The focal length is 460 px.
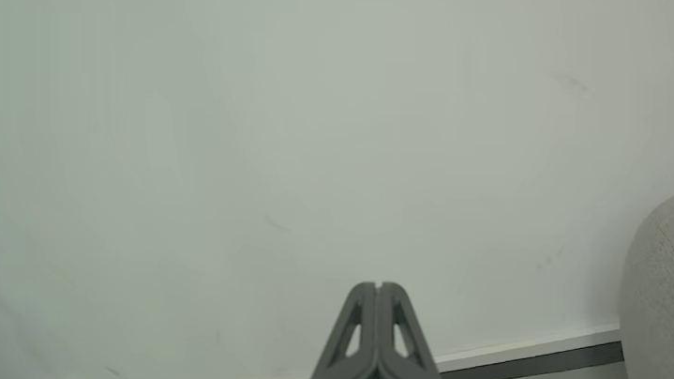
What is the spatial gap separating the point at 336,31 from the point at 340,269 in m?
0.320

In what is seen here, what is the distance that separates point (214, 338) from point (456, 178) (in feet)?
1.657

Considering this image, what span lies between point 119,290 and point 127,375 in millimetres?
218

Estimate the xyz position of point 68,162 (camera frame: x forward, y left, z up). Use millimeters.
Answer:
(715, 388, 36)

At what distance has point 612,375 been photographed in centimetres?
61.1

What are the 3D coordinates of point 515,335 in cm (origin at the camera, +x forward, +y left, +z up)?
(65.8, -27.0, -22.0)

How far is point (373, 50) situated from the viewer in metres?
0.555

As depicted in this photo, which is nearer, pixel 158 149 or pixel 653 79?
pixel 653 79

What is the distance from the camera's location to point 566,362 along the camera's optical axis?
64.6 cm

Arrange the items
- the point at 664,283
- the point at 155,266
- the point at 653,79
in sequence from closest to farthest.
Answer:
the point at 664,283
the point at 653,79
the point at 155,266

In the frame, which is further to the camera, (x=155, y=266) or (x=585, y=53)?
(x=155, y=266)

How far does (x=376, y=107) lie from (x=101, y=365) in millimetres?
745

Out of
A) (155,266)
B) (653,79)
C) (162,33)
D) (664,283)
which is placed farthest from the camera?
(155,266)

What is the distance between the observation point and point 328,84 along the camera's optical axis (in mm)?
582

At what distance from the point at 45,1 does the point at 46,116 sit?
152 mm

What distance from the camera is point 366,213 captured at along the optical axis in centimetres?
63.5

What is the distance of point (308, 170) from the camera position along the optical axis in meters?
0.631

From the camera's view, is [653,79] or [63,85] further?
[63,85]

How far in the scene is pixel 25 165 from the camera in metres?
0.736

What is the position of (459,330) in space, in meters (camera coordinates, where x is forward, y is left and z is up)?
(0.677, -0.188, -0.216)

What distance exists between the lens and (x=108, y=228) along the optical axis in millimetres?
749

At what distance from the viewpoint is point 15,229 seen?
79.4cm

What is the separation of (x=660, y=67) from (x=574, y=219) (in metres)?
0.195
